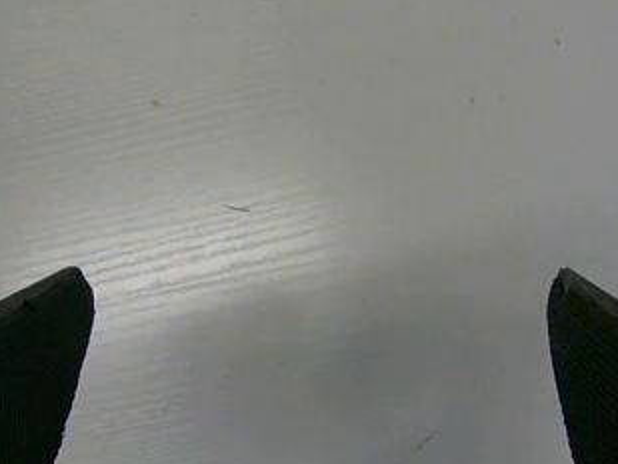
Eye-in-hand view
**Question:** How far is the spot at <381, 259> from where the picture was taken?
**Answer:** 33.8 centimeters.

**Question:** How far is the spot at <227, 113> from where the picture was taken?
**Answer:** 33.7 centimeters.

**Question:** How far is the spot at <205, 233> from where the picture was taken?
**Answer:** 33.3 centimeters.

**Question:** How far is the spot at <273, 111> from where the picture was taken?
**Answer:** 33.9 centimeters.

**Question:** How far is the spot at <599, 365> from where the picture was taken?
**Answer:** 11.6 centimeters.

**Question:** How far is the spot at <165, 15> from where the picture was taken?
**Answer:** 33.8 centimeters.

